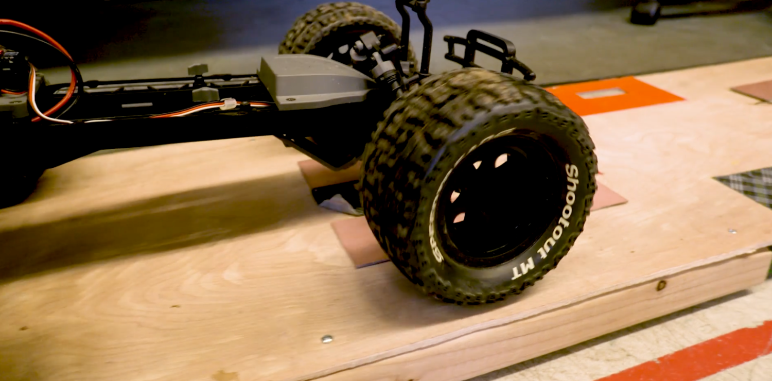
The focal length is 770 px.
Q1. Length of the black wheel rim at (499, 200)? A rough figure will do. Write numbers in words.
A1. three inches

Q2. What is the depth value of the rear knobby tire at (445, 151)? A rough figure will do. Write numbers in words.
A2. fourteen inches

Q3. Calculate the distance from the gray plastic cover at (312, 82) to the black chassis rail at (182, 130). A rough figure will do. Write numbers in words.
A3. three inches

